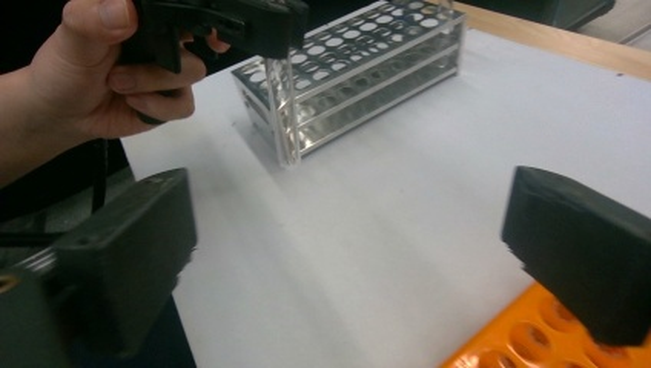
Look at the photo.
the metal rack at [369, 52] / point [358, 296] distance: 23cm
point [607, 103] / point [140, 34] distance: 42cm
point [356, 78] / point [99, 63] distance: 23cm
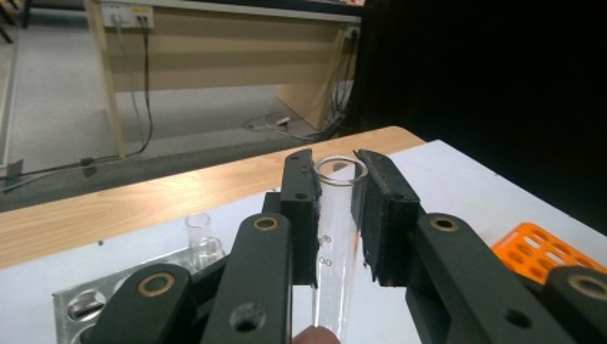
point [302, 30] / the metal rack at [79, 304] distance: 167cm
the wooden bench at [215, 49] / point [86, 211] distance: 126cm
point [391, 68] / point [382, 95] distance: 13cm
